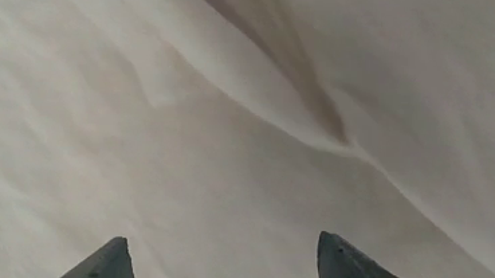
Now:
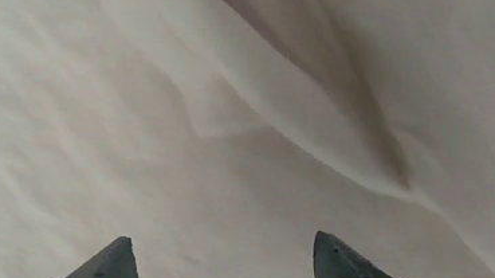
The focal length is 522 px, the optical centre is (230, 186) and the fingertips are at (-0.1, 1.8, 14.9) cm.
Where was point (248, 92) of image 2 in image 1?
[197, 59]
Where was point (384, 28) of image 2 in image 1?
out of view
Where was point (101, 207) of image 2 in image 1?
[67, 181]
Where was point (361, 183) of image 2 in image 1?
[305, 141]
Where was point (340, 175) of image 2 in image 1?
[284, 134]
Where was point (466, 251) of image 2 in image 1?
[403, 201]
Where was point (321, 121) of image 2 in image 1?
[264, 83]
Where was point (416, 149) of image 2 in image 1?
[351, 106]
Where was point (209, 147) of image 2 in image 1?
[163, 115]
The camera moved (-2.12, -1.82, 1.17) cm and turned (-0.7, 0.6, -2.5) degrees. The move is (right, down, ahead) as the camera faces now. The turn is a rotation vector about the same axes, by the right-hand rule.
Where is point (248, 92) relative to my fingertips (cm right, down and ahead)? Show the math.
In image 1: (197, 59)
Lens distortion: small
Without the rotation = (197, 59) rotated by (0.7, -0.6, 2.5) degrees = (197, 51)
Shift in x = 197 - 248 = -51 px
Pixels from centre = 197 - 230 = -33 px
Depth = (focal length · move right - pixels from centre · move ahead) / shift = (522 · (-2.12) - (-33) · 1.17) / (-51) = (-1106.64 - (-38.61)) / (-51) = -1068.03 / (-51) = 20.9 cm
Right of the camera = (x - centre x) · depth / focal length = (248 - 230) · 20.9 / 522 = 0.7 cm
Down from the camera = (y - centre y) · depth / focal length = (92 - 186) · 20.9 / 522 = -3.8 cm
From the fingertips = (right, down, depth) - fingertips = (0.7, -3.8, 20.9) - (-0.1, 1.8, 14.9) = (0.8, -5.6, 6.0) cm
Between the fingers? no
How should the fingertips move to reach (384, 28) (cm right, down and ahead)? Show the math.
In image 1: out of view, so can't triangulate
Depth by eye ≈ 19.3 cm
Right of the camera = (x - centre x) · depth / focal length = (384 - 230) · 19.3 / 522 = 5.7 cm
Down from the camera = (y - centre y) · depth / focal length = (28 - 186) · 19.3 / 522 = -5.8 cm
From the fingertips = (right, down, depth) - fingertips = (5.7, -5.8, 19.3) - (-0.1, 1.8, 14.9) = (5.8, -7.6, 4.4) cm
Between the fingers? no
